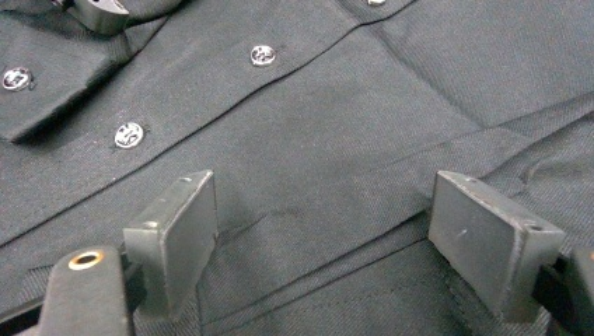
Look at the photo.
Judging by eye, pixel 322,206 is 106 millimetres from the camera.
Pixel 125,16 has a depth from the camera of 134 millimetres.
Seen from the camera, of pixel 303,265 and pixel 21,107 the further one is pixel 21,107.
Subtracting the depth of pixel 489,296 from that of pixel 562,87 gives 56 millimetres.
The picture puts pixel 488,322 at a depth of 76 millimetres.
